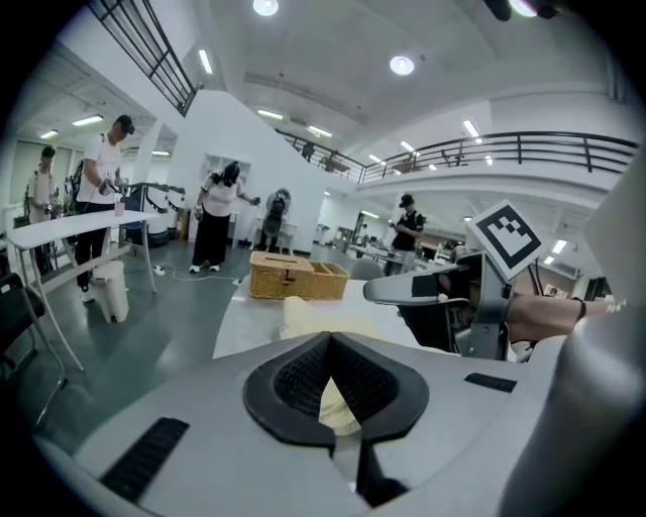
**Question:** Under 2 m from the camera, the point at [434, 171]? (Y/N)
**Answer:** N.

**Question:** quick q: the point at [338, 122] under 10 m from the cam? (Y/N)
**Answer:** Y.

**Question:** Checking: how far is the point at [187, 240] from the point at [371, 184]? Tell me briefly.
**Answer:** Roughly 5.41 m.

